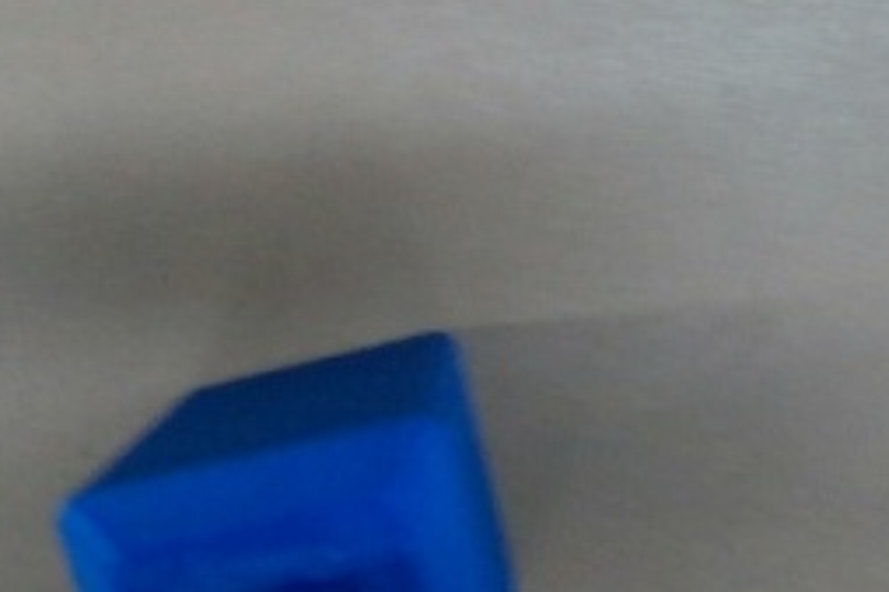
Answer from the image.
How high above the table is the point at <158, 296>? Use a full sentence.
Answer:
Measured up from the table, the point at <158, 296> is at 0.0 inches.
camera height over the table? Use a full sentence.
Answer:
The lens's height over the table is 8.4 inches.
